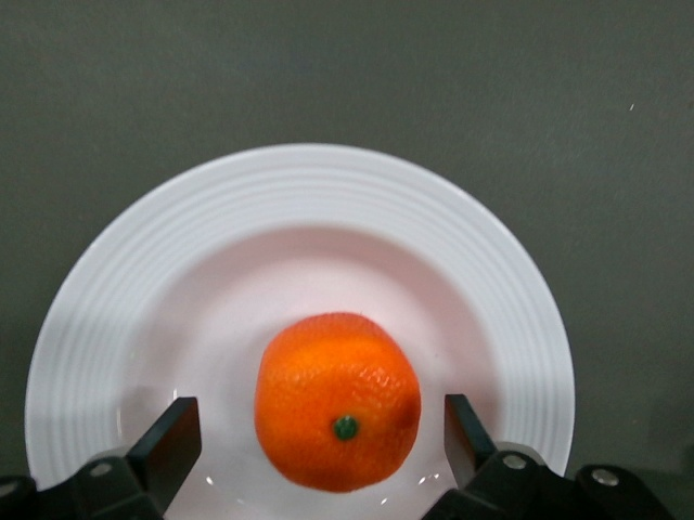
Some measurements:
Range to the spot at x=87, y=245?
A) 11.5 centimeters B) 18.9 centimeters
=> B
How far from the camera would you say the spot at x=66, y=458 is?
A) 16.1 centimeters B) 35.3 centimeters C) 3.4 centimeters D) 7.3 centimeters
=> A
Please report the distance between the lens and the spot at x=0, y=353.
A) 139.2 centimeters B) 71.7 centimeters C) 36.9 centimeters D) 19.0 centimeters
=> D
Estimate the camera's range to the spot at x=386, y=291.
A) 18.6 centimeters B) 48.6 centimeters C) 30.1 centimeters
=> A
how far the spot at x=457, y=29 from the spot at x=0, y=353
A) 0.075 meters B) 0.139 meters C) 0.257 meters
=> C
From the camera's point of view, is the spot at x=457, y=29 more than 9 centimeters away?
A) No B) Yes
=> B
